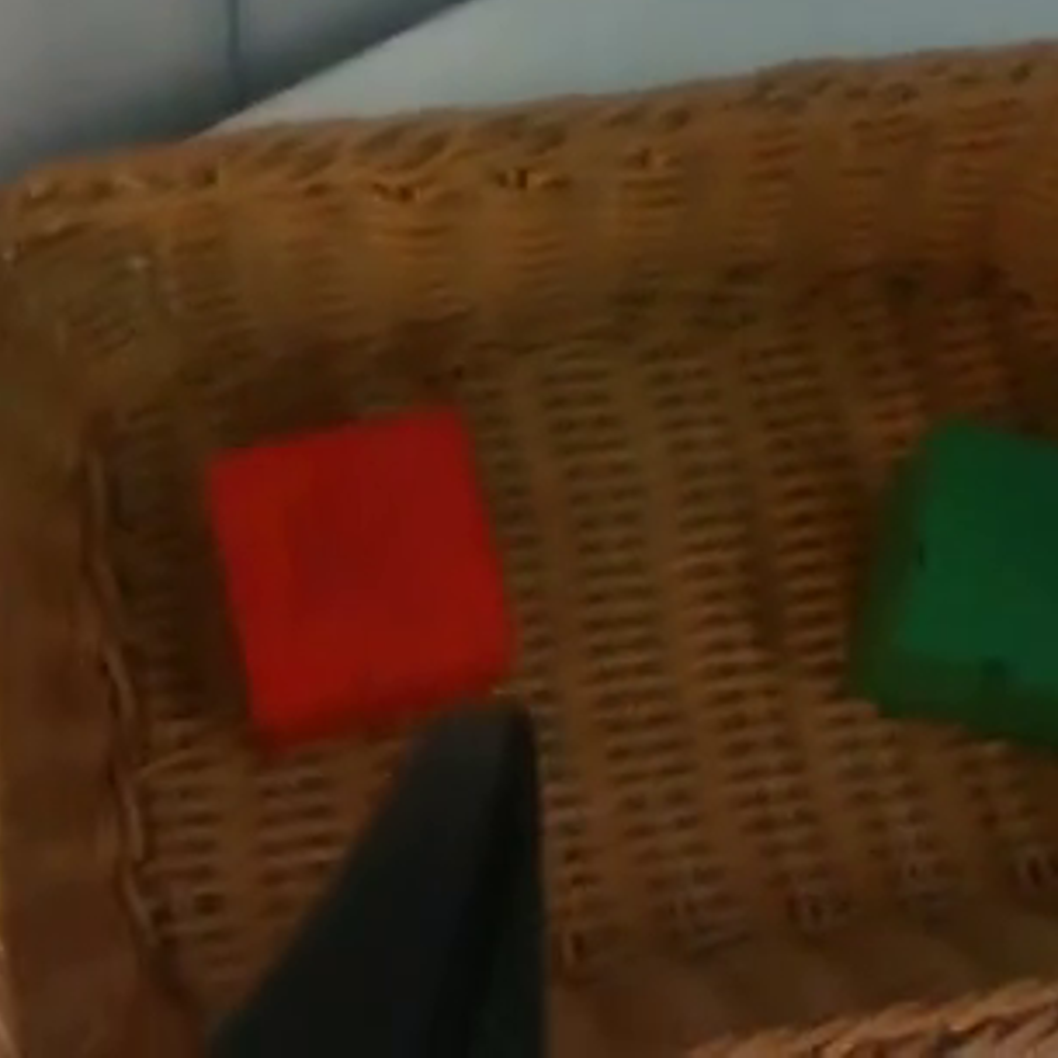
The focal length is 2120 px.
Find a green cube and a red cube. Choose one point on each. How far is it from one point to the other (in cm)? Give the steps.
Green cube: pixel (1014, 587), depth ≈ 40.3 cm
Red cube: pixel (352, 529), depth ≈ 38.9 cm
Difference across the image ≈ 12.4 cm
Depth difference = 40.3 − 38.9 = 1.4 cm
Distance = √(difference across the image² + depth difference²) = √(12.4² + 1.4²) = 12.5 cm
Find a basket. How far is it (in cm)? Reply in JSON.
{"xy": [692, 303], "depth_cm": 46.7}
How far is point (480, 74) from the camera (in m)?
0.499
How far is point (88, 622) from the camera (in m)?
0.418
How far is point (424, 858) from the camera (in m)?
0.095
